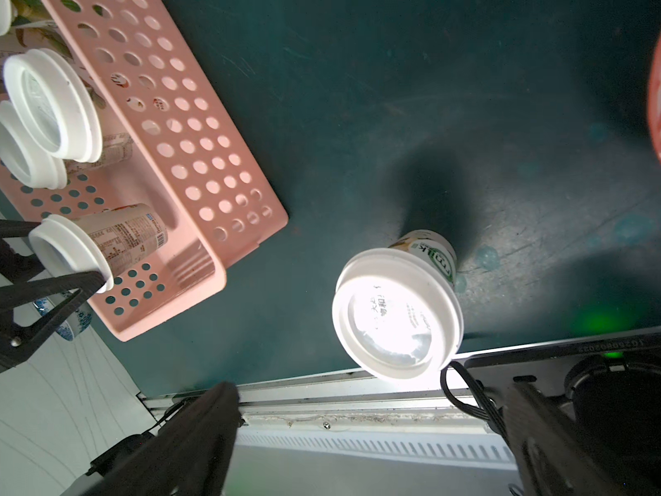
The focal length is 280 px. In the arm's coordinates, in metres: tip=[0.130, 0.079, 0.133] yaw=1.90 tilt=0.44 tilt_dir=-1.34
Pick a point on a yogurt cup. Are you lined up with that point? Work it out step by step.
Yogurt cup: pixel (395, 311)
Spot straight below the gripper: (410, 315)
Error right in the image ≈ -0.008 m
Error up in the image ≈ -0.001 m
Image right, in the arm's axes = (cos(yaw), sin(yaw)) = (cos(1.90), sin(1.90)) = (-0.323, 0.946)
Image up, in the arm's axes = (-sin(yaw), cos(yaw)) = (-0.946, -0.323)
Move = error right × image right + error up × image up = -0.008 × (-0.323, 0.946) + (-0.001) × (-0.946, -0.323) = (0.004, -0.007) m
Goal = tip + move = (0.130, 0.079) + (0.004, -0.007) = (0.134, 0.072) m
Distance to move = √(0.004² + (-0.007)²) = 0.008 m
Lined up (within 0.02 m)? 0.008 < 0.02, so yes
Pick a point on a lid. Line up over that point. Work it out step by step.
Lid: pixel (37, 169)
Spot straight below the gripper: (410, 315)
Error right in the image ≈ -0.333 m
Error up in the image ≈ 0.039 m
Image right, in the arm's axes = (cos(yaw), sin(yaw)) = (cos(1.90), sin(1.90)) = (-0.323, 0.946)
Image up, in the arm's axes = (-sin(yaw), cos(yaw)) = (-0.946, -0.323)
Move = error right × image right + error up × image up = -0.333 × (-0.323, 0.946) + 0.039 × (-0.946, -0.323) = (0.071, -0.328) m
Goal = tip + move = (0.130, 0.079) + (0.071, -0.328) = (0.201, -0.249) m
Distance to move = √(0.071² + (-0.328)²) = 0.336 m
Already lined up (within 0.02 m)? 0.336 ≥ 0.02, so no
